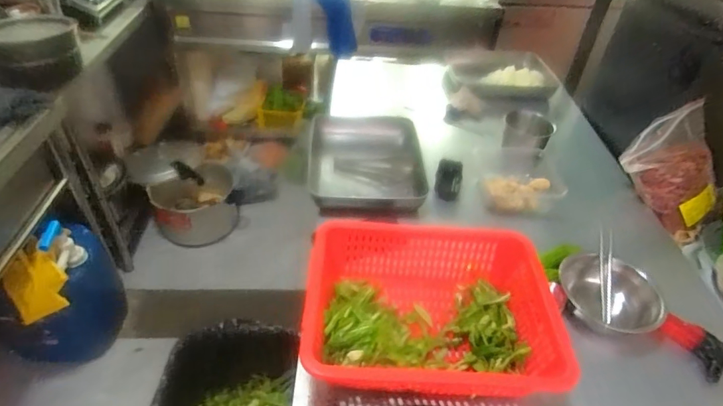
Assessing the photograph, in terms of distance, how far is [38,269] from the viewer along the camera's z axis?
1213mm

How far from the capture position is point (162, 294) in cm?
175.0

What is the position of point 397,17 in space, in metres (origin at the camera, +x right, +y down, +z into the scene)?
(0.150, -0.775, 1.853)

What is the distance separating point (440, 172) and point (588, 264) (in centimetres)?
34.2

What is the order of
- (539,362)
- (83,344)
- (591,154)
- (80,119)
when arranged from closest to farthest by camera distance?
(539,362), (591,154), (83,344), (80,119)

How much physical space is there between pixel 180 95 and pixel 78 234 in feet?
3.28

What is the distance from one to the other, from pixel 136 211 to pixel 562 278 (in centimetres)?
157.7

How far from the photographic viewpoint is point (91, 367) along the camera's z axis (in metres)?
1.48

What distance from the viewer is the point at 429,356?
24.57 inches

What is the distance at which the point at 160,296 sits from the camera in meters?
1.74

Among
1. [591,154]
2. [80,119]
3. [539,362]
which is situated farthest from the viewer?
[80,119]

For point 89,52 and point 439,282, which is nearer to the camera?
point 439,282

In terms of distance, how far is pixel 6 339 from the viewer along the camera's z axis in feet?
4.50

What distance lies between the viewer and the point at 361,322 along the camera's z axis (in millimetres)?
606

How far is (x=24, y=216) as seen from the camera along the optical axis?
1151mm

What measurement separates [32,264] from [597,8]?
5.857 feet

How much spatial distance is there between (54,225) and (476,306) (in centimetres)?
112.5

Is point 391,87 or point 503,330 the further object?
point 391,87

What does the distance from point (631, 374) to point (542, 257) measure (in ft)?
0.68

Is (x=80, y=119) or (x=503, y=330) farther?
(x=80, y=119)

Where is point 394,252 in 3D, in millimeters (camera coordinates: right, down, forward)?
(53, 80, 722)

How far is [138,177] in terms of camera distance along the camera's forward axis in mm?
1667

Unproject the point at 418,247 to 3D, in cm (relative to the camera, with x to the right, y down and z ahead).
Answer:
(9.1, 7.1, 71.2)
